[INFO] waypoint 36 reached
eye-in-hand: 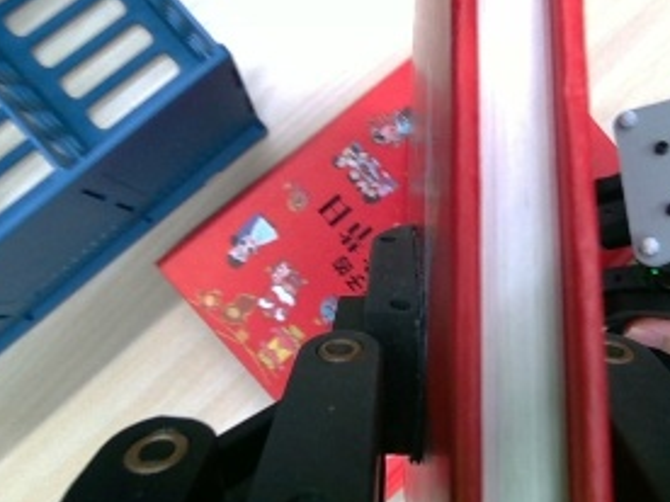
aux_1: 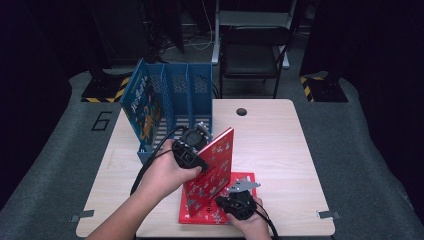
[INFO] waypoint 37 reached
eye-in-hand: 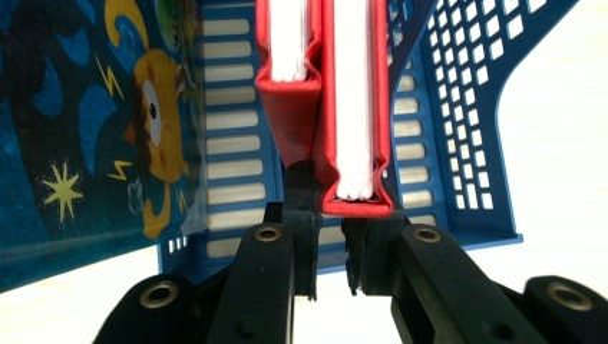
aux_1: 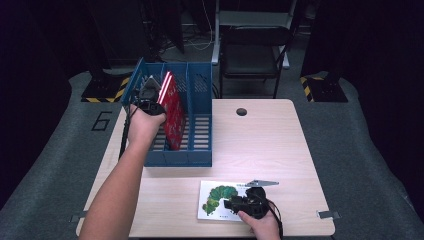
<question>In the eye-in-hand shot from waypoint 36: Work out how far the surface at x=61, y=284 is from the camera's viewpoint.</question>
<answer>30.9 cm</answer>
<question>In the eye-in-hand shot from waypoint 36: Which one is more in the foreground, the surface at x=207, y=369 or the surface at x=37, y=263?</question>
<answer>the surface at x=37, y=263</answer>
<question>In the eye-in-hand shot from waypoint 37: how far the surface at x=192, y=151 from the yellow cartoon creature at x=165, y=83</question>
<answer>6.6 cm</answer>
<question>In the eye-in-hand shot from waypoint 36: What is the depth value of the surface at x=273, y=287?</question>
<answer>28.6 cm</answer>
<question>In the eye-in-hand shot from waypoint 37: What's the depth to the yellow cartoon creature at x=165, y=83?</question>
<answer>19.2 cm</answer>
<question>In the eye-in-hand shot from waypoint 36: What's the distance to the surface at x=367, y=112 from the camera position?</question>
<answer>29.6 cm</answer>
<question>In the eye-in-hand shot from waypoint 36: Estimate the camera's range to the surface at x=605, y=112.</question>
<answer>32.0 cm</answer>
